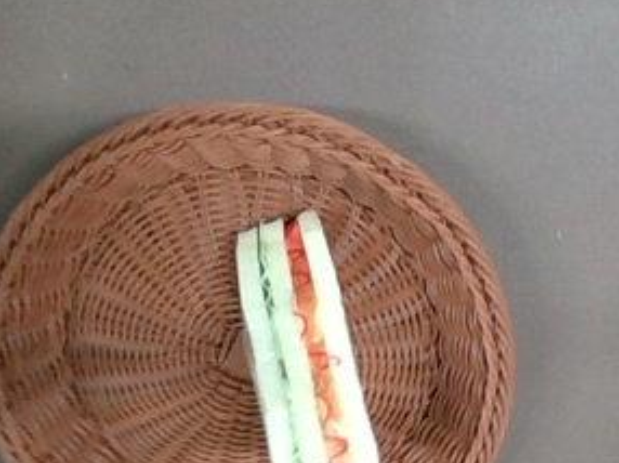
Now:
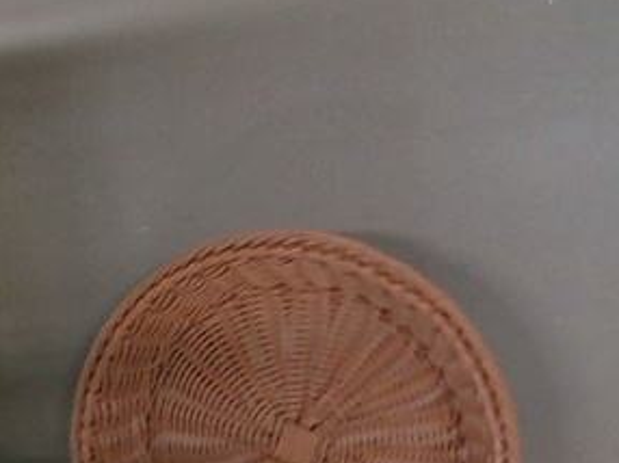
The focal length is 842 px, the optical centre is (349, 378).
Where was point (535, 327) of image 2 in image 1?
[532, 239]
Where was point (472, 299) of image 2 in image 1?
[466, 201]
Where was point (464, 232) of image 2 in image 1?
[466, 121]
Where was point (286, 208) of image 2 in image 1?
[254, 69]
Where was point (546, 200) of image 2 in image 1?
[565, 92]
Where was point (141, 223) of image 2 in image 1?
[62, 69]
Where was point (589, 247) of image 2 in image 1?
[605, 153]
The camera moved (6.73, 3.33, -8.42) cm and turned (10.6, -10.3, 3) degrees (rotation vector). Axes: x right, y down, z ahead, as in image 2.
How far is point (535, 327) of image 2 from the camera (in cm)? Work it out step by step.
Match in image 1: (532, 239)
Lens distortion: small
Without the rotation = (532, 239) rotated by (-10.6, 10.3, -3) degrees = (691, 379)
Parallax in x = 691 − 535 = 156 px
Pixels from centre = 691 − 349 = 342 px
Depth = (focal length × move right − pixels from centre × move ahead) ÷ parallax = (842 × 6.73 − 342 × (-8.42)) ÷ 156 = (5666.66 − (-2879.64)) ÷ 156 = 8546.3 ÷ 156 = 54.8 cm
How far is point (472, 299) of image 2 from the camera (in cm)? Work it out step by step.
Match in image 1: (466, 201)
Lens distortion: small
Without the rotation = (466, 201) rotated by (-10.6, 10.3, -3) degrees = (616, 346)
Parallax in x = 616 − 472 = 144 px
Pixels from centre = 616 − 349 = 267 px
Depth = (focal length × move right − pixels from centre × move ahead) ÷ parallax = (842 × 6.73 − 267 × (-8.42)) ÷ 144 = (5666.66 − (-2248.14)) ÷ 144 = 7914.8 ÷ 144 = 55.0 cm
